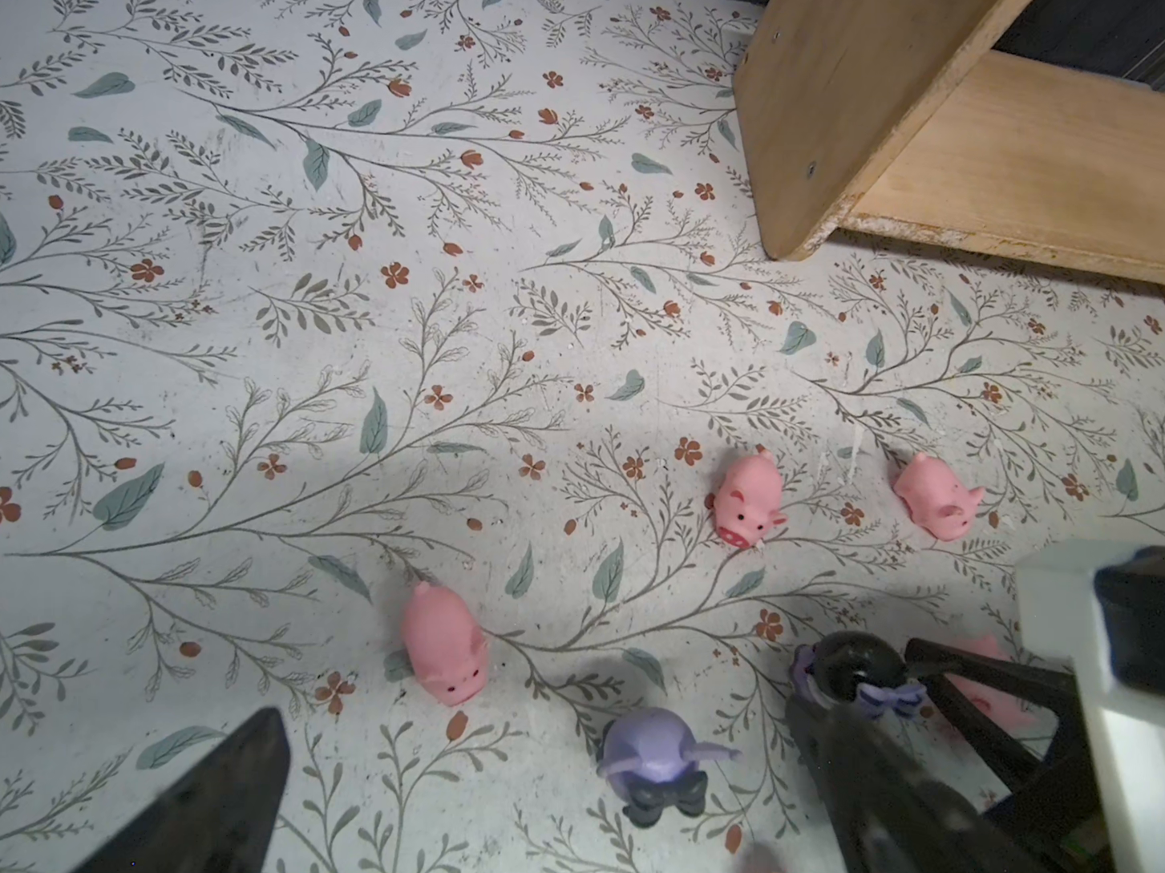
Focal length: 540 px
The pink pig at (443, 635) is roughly 3.1 cm across.
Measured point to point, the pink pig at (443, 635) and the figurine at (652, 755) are 9.2 cm apart.
